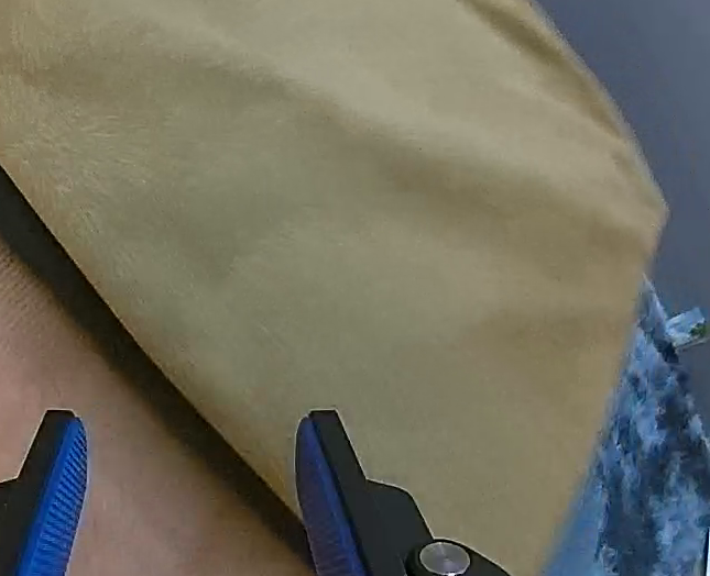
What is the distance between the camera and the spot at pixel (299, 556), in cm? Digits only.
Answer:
19.0
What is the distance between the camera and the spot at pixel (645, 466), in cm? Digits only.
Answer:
122.3
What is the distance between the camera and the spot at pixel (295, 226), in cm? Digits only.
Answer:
16.8
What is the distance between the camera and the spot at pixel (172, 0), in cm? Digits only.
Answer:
16.6
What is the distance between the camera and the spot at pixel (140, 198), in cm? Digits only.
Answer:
14.7
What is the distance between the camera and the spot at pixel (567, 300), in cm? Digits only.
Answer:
22.4
